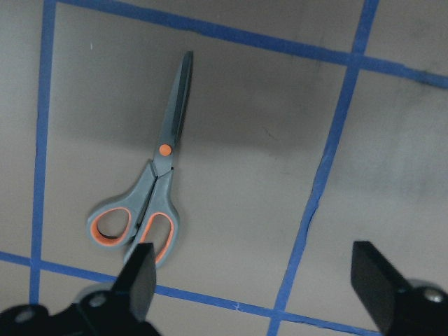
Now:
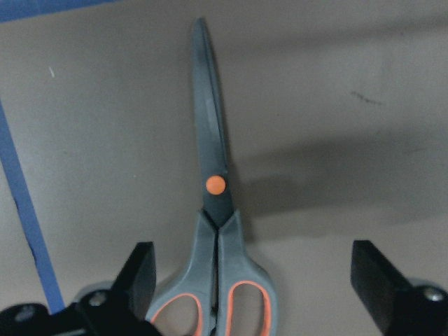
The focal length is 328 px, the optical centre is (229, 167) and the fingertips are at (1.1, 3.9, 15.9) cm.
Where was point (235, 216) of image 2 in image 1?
[170, 173]
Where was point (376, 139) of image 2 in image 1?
[268, 159]
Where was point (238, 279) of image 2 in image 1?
[158, 211]
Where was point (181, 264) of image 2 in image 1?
[127, 190]
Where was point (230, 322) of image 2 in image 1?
[145, 234]
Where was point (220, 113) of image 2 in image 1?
[182, 110]
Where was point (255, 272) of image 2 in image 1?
[171, 210]
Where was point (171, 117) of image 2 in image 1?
[153, 100]
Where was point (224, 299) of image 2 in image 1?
[146, 220]
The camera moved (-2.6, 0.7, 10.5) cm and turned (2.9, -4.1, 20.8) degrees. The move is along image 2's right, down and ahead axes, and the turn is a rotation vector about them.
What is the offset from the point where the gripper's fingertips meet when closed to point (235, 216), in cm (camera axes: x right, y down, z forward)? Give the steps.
Same point in image 1: (170, 173)
Lens distortion: small
Corrected for the turn = (170, 173) rotated by (-2.9, 4.1, -20.8) degrees = (202, 205)
Parallax in x = 202 - 235 = -33 px
Pixels from centre = 202 - 229 = -27 px
Depth = (focal length * move right - pixels from centre * move ahead) / parallax = (328 * (-2.6) - (-27) * 10.5) / (-33) = (-852.8 - (-283.5)) / (-33) = -569.3 / (-33) = 17.3 cm
Right of the camera = (x - centre x) * depth / focal length = (235 - 229) * 17.3 / 328 = 0.3 cm
Down from the camera = (y - centre y) * depth / focal length = (216 - 167) * 17.3 / 328 = 2.6 cm
From the fingertips = (right, down, depth) - fingertips = (0.3, 2.6, 17.3) - (1.1, 3.9, 15.9) = (-0.8, -1.3, 1.4) cm
Would closing now pinch that exact spot? maybe
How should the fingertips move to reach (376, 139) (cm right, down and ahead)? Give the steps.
Same point in image 1: (268, 159)
Lens distortion: small
Corrected for the turn = (268, 159) rotated by (-2.9, 4.1, -20.8) degrees = (289, 158)
Parallax in x = 289 - 376 = -87 px
Pixels from centre = 289 - 229 = 60 px
Depth = (focal length * move right - pixels from centre * move ahead) / parallax = (328 * (-2.6) - 60 * 10.5) / (-87) = (-852.8 - 630) / (-87) = -1482.8 / (-87) = 17.0 cm
Right of the camera = (x - centre x) * depth / focal length = (376 - 229) * 17.0 / 328 = 7.6 cm
Down from the camera = (y - centre y) * depth / focal length = (139 - 167) * 17.0 / 328 = -1.5 cm
From the fingertips = (right, down, depth) - fingertips = (7.6, -1.5, 17.0) - (1.1, 3.9, 15.9) = (6.5, -5.4, 1.1) cm
Would closing now pinch that exact spot? no
